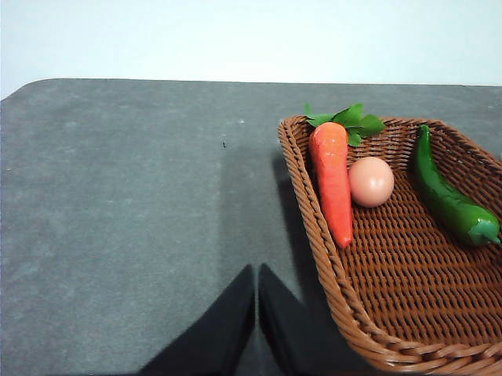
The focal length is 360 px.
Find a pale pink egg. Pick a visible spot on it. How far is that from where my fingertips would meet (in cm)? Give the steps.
Where the fingertips would meet: at (259, 273), depth ~ 12.3 cm
Pale pink egg: at (371, 180), depth ~ 32.6 cm
Forward = object depth - fingertip depth = 32.6 - 12.3 = 20.3 cm
Right of the fingertips ~ 10.4 cm
Down from the fingertips ~ -3.7 cm
Straight-line distance = sqrt(forward**2 + right**2 + down**2) = sqrt(20.3**2 + 10.4**2 + (-3.7)**2) = 23.1 cm
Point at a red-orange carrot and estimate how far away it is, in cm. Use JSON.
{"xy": [332, 177], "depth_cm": 32.5}
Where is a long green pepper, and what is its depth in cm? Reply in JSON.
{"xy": [452, 201], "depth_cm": 31.2}
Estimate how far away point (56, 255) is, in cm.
29.0
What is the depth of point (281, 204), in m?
0.365
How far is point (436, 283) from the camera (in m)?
0.268
